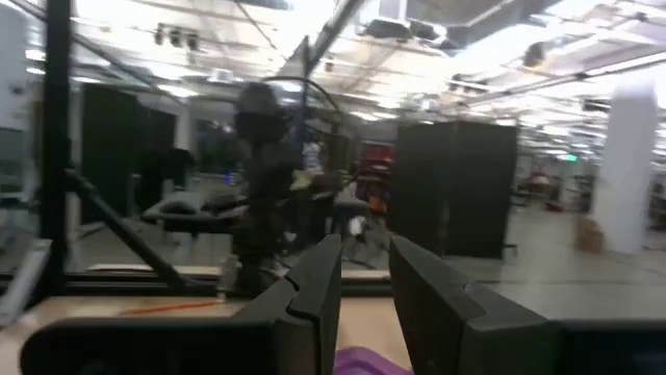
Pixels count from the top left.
The distance between the camera and the point at <426, 40> comes out to 4.4 meters.
Weighing the point at <65, 188> against the point at <3, 142> for camera distance, the nearer is the point at <65, 188>.
The range from the camera to the point at <232, 70> is 4.3 meters.
Comparing the point at <124, 295> and the point at <321, 67>, the more distant object is the point at <321, 67>.
From the look of it, the point at <432, 22> is 4.0 meters from the camera.
